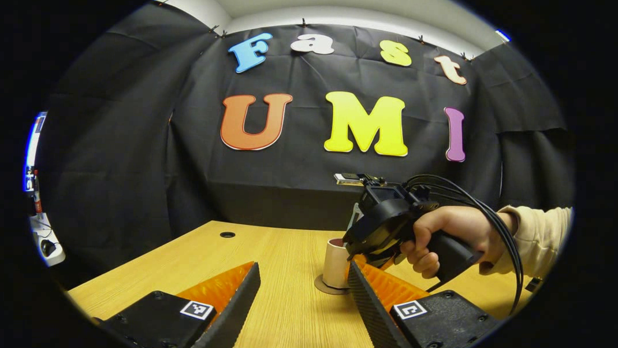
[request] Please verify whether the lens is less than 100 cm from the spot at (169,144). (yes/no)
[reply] Yes
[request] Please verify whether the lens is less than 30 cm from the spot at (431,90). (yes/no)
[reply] No
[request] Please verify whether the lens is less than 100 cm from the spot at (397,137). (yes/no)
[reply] Yes
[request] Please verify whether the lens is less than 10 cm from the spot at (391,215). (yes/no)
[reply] No
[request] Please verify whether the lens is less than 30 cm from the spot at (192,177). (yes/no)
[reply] No
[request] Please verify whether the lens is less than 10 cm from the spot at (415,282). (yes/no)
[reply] No
